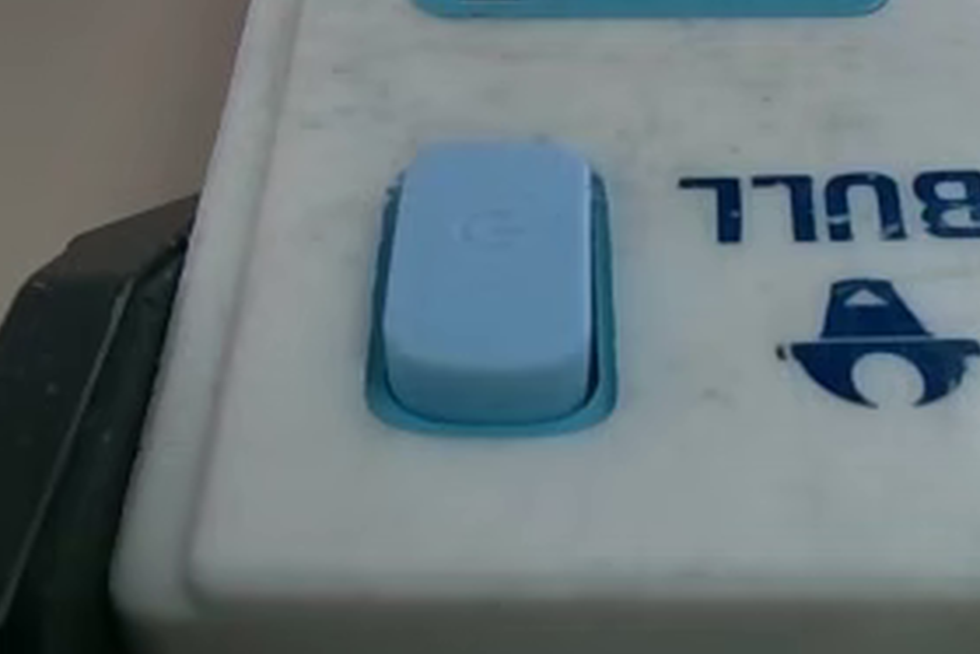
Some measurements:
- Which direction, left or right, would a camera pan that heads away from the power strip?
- left
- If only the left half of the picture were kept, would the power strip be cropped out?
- yes
